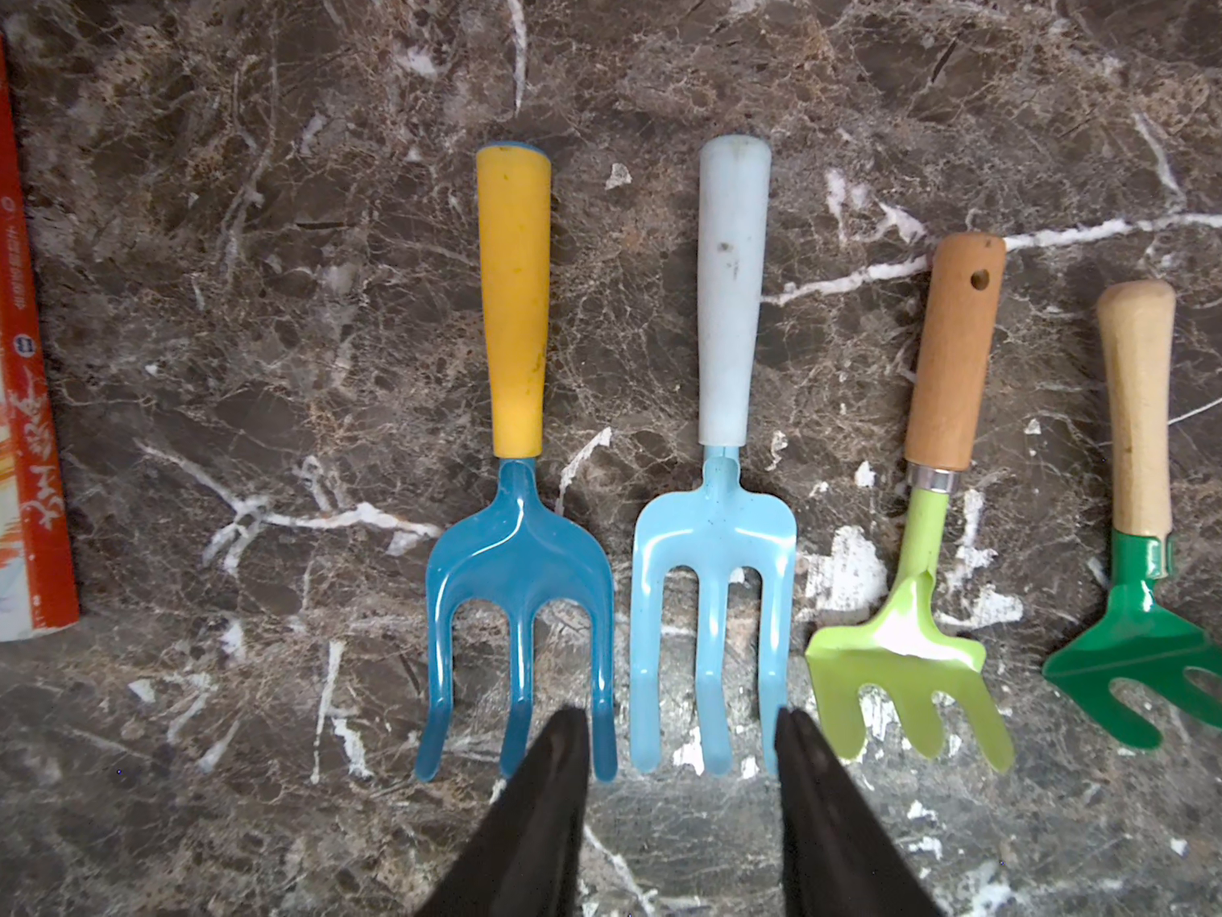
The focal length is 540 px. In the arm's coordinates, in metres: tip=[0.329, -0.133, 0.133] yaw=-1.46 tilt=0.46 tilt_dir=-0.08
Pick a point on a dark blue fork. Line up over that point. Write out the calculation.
Dark blue fork: at (521, 569)
Where the gripper would land: (654, 568)
Offset right in the image ≈ -0.049 m
Offset up in the image ≈ 0.000 m
Image right, in the arm's axes = (cos(yaw), sin(yaw)) = (cos(-1.46), sin(-1.46)) = (0.111, -0.994)
Image up, in the arm's axes = (-sin(yaw), cos(yaw)) = (0.994, 0.111)
Move = offset right · image right + offset up · image up = -0.049 · (0.111, -0.994) + 0.000 · (0.994, 0.111) = (-0.005, 0.049) m
Target = tip + move = (0.329, -0.133) + (-0.005, 0.049) = (0.324, -0.084) m
Length of the move = √((-0.005)² + 0.049²) = 0.049 m
Lined up before the move (within 0.02 m)? 0.049 ≥ 0.02, so no
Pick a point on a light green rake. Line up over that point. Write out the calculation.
Light green rake: at (904, 661)
Where the gripper would land: (654, 568)
Offset right in the image ≈ 0.100 m
Offset up in the image ≈ -0.038 m
Image right, in the arm's axes = (cos(yaw), sin(yaw)) = (cos(-1.46), sin(-1.46)) = (0.111, -0.994)
Image up, in the arm's axes = (-sin(yaw), cos(yaw)) = (0.994, 0.111)
Move = offset right · image right + offset up · image up = 0.100 · (0.111, -0.994) + (-0.038) · (0.994, 0.111) = (-0.027, -0.104) m
Target = tip + move = (0.329, -0.133) + (-0.027, -0.104) = (0.302, -0.237) m
Length of the move = √((-0.027)² + (-0.104)²) = 0.107 m
Lined up before the move (within 0.02 m)? 0.107 ≥ 0.02, so no
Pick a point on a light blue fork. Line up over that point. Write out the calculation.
Light blue fork: at (714, 553)
Where the gripper would land: (654, 568)
Offset right in the image ≈ 0.024 m
Offset up in the image ≈ 0.004 m
Image right, in the arm's axes = (cos(yaw), sin(yaw)) = (cos(-1.46), sin(-1.46)) = (0.111, -0.994)
Image up, in the arm's axes = (-sin(yaw), cos(yaw)) = (0.994, 0.111)
Move = offset right · image right + offset up · image up = 0.024 · (0.111, -0.994) + 0.004 · (0.994, 0.111) = (0.007, -0.023) m
Target = tip + move = (0.329, -0.133) + (0.007, -0.023) = (0.336, -0.156) m
Length of the move = √(0.007² + (-0.023)²) = 0.024 m
Lined up before the move (within 0.02 m)? 0.024 ≥ 0.02, so no
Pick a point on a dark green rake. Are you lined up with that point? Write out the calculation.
Dark green rake: at (1155, 661)
Where the gripper would land: (654, 568)
Offset right in the image ≈ 0.199 m
Offset up in the image ≈ -0.038 m
Image right, in the arm's axes = (cos(yaw), sin(yaw)) = (cos(-1.46), sin(-1.46)) = (0.111, -0.994)
Image up, in the arm's axes = (-sin(yaw), cos(yaw)) = (0.994, 0.111)
Move = offset right · image right + offset up · image up = 0.199 · (0.111, -0.994) + (-0.038) · (0.994, 0.111) = (-0.016, -0.202) m
Target = tip + move = (0.329, -0.133) + (-0.016, -0.202) = (0.313, -0.335) m
Length of the move = √((-0.016)² + (-0.202)²) = 0.203 m
Lined up (within 0.02 m)? 0.203 ≥ 0.02, so no
